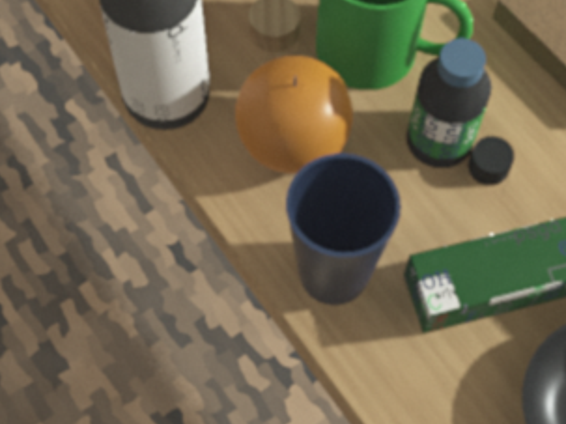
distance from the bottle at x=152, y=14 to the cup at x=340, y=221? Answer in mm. My estimate is 188 mm.
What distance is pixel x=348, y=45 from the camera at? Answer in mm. Its depth is about 759 mm.
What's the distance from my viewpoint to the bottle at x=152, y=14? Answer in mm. About 659 mm.
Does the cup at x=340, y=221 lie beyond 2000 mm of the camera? No.
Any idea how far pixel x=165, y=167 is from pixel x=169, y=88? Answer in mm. About 72 mm.
